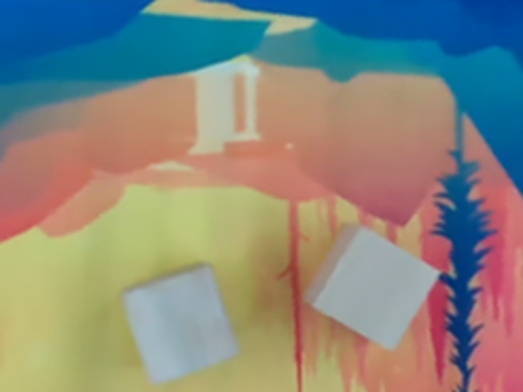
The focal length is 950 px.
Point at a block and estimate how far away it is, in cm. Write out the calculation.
Location: (371, 287)
Endpoints: (327, 260), (416, 312)
Size in the image = sqrt((416 - 327)^2 + (312 - 260)^2) = 103 px
Actual size: about 3.3 cm
Distance = focal length * actual size / size in the image = 950 * 3.3 / 103 = 30.4 cm
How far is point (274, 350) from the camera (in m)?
0.329
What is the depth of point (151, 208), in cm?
32.1
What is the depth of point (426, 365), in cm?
33.4
